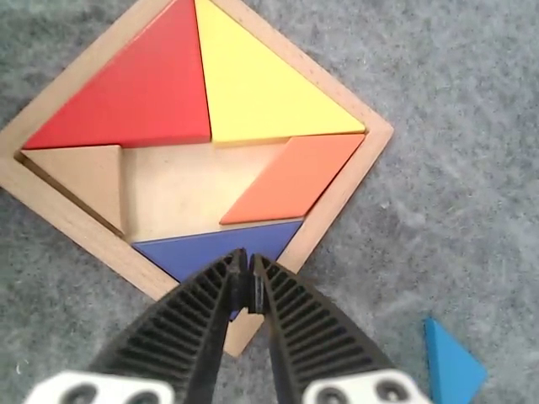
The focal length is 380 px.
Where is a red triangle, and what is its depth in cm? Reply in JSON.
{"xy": [139, 96], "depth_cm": 15.2}
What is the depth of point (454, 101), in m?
0.198
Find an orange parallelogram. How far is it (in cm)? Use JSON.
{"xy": [295, 177], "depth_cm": 16.1}
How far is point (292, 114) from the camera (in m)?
0.166
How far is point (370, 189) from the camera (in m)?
0.179
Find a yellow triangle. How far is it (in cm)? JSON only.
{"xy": [257, 88], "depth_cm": 16.4}
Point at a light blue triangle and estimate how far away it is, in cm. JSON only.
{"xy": [450, 366], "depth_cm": 16.8}
